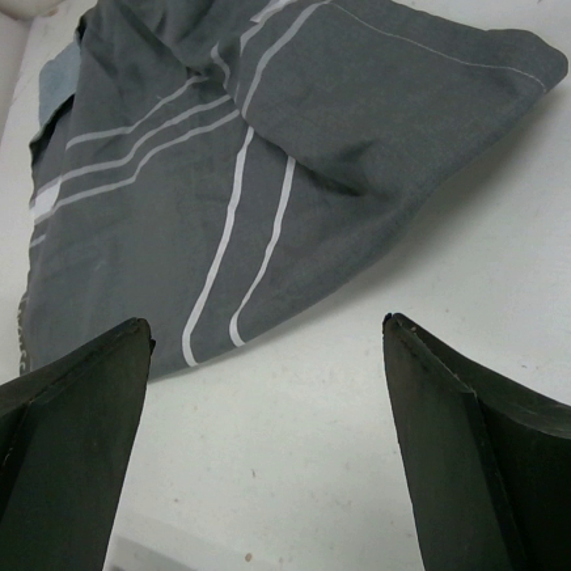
sideways offset of the cloth seen at 265,118 from fingertips:
0.006 metres left.
remaining gripper advance to the cloth seen at 265,118:
0.202 metres.
